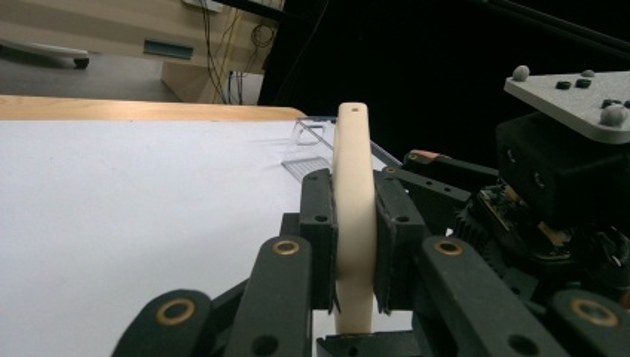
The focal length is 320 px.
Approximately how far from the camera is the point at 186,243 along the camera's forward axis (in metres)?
0.286

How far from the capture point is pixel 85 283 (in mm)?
224

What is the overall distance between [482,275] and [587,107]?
0.094 m

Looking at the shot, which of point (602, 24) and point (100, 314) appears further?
point (602, 24)

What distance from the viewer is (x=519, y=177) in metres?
0.137

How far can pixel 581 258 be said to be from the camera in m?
0.124

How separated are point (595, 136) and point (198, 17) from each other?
1587mm

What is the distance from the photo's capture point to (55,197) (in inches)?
10.76

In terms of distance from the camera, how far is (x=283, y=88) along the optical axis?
1566mm

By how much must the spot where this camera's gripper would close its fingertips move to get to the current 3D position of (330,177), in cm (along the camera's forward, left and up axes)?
(0.8, 0.4, 0.8)

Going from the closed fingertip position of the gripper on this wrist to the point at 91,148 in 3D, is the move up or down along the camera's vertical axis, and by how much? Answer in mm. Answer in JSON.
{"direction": "up", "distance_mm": 40}

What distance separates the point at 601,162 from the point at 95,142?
41.8cm

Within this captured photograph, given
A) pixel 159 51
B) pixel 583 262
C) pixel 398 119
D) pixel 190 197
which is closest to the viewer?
pixel 583 262

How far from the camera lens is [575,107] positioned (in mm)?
113

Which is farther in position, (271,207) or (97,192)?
(271,207)

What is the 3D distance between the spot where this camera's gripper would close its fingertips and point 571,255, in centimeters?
9.4

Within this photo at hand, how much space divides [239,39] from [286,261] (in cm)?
171.6

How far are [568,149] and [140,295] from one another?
10.43 inches

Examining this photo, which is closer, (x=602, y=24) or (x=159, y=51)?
(x=602, y=24)

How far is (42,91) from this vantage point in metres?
1.458

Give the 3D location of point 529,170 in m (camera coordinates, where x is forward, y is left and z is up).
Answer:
(0.128, -0.086, 0.003)

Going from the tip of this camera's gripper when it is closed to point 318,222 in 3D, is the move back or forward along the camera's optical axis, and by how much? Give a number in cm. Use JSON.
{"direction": "back", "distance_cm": 3.2}

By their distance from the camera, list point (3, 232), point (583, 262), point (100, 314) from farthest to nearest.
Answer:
point (3, 232), point (100, 314), point (583, 262)

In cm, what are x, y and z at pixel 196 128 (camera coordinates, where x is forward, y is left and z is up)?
(46.1, 17.0, 7.1)

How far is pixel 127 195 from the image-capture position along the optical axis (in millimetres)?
306

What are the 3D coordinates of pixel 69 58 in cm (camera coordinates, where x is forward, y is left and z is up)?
(167.8, 129.5, 62.9)

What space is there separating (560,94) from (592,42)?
99.1cm
